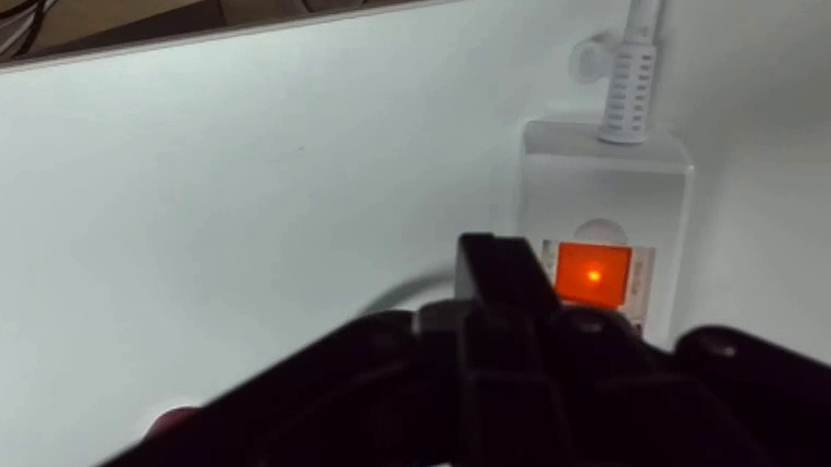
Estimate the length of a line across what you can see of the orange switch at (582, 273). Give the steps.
True span ≈ 2.1 cm
Endpoints: (557, 271), (627, 278)
Apparent span = √((627 − 557)² + (278 − 271)²) = 70 px
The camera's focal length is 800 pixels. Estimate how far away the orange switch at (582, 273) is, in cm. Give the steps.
Distance from the camera = focal length × true span / apparent span = 800 × 2.1 / 70 = 24.0 cm
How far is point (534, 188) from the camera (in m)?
0.24
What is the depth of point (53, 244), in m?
0.32
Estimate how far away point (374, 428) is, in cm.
11.9
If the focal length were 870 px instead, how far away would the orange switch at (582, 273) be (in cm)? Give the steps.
Distance from the camera = focal length × true span / apparent span = 870 × 2.1 / 70 = 26.1 cm
